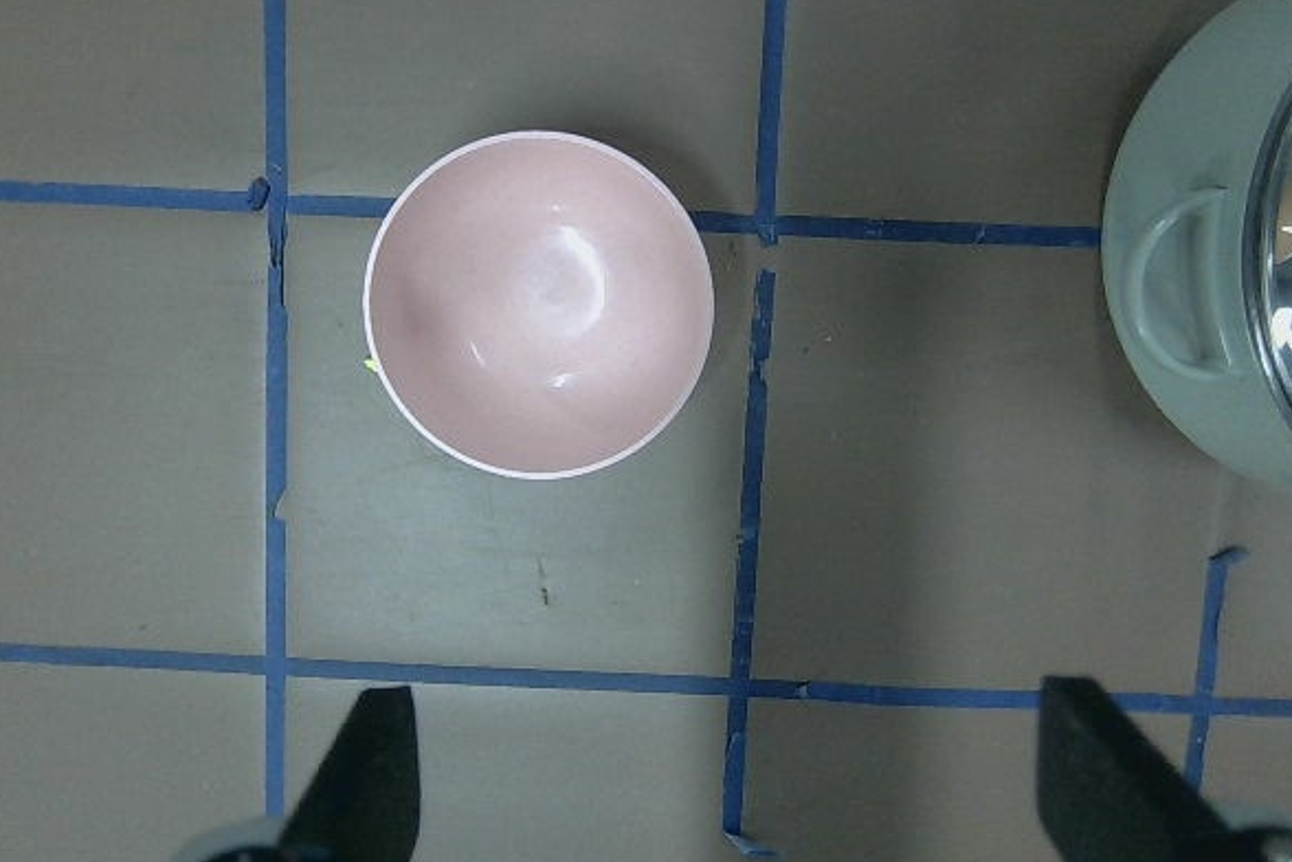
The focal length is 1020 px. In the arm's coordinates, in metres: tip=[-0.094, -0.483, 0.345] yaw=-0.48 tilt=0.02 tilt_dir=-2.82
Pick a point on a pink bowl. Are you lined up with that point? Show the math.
Pink bowl: at (539, 295)
Going straight down, the gripper lands at: (677, 399)
Gap right in the image ≈ -0.066 m
Gap up in the image ≈ 0.041 m
Image right, in the arm's axes = (cos(yaw), sin(yaw)) = (cos(-0.48), sin(-0.48)) = (0.887, -0.462)
Image up, in the arm's axes = (-sin(yaw), cos(yaw)) = (0.462, 0.887)
Move = gap right × image right + gap up × image up = -0.066 × (0.887, -0.462) + 0.041 × (0.462, 0.887) = (-0.040, 0.067) m
New position = tip + move = (-0.094, -0.483) + (-0.040, 0.067) = (-0.134, -0.416) m
Length of the move = √((-0.040)² + 0.067²) = 0.078 m
Lined up (within 0.02 m)? 0.078 ≥ 0.02, so no
